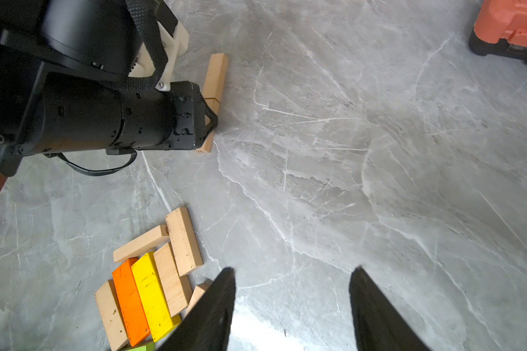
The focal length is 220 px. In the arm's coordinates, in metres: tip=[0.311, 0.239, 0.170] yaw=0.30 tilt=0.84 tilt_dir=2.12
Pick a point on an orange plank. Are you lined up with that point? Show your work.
Orange plank: at (138, 331)
Where the gripper would land if lowered straight down: (330, 255)
Error right in the image ≈ -0.228 m
Error up in the image ≈ -0.082 m
Image right, in the arm's axes = (cos(yaw), sin(yaw)) = (cos(0.30), sin(0.30)) = (0.955, 0.296)
Image up, in the arm's axes = (-sin(yaw), cos(yaw)) = (-0.296, 0.955)
Move = error right × image right + error up × image up = -0.228 × (0.955, 0.296) + (-0.082) × (-0.296, 0.955) = (-0.193, -0.146) m
Goal = tip + move = (0.311, 0.239) + (-0.193, -0.146) = (0.118, 0.093) m
Distance to move = √((-0.193)² + (-0.146)²) = 0.242 m
Lined up (within 0.02 m)? 0.242 ≥ 0.02, so no
